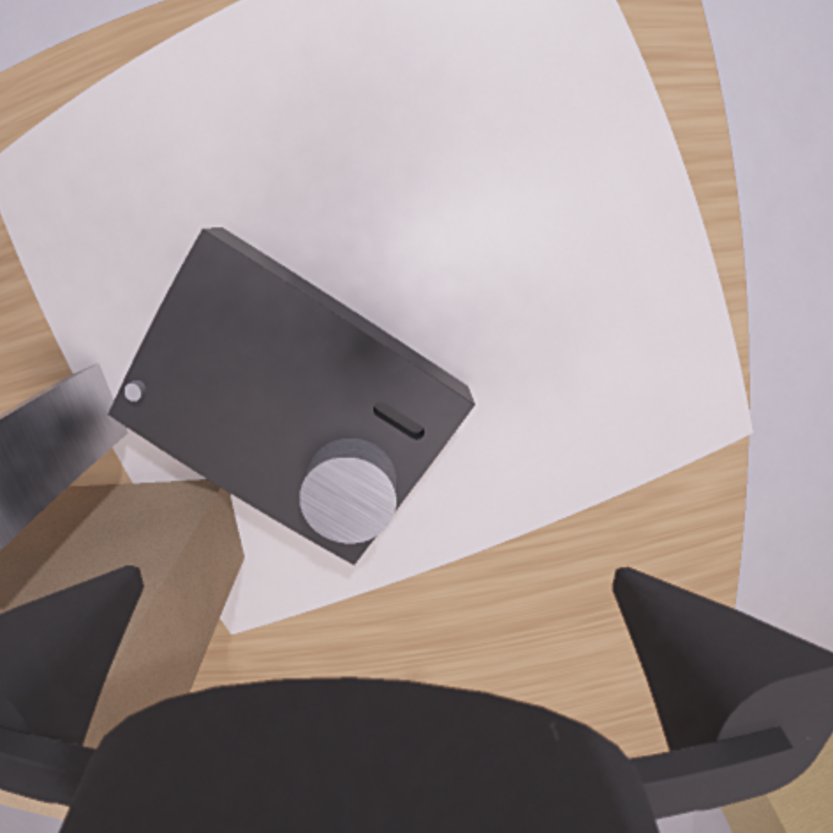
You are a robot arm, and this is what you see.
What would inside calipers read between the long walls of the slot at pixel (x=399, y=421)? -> 9 millimetres.
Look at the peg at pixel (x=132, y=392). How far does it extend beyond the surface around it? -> 7 millimetres.
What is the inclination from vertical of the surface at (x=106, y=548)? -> 0°.
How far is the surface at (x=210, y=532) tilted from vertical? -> 0°.
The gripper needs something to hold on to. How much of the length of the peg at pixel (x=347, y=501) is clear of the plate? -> 27 millimetres.
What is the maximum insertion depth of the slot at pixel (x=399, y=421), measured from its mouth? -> 11 millimetres.
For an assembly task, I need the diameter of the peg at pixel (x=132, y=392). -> 10 millimetres.
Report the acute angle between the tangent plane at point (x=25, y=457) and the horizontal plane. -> 90°.
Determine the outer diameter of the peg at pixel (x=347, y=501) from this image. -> 50 millimetres.
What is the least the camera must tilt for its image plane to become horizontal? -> 19°.
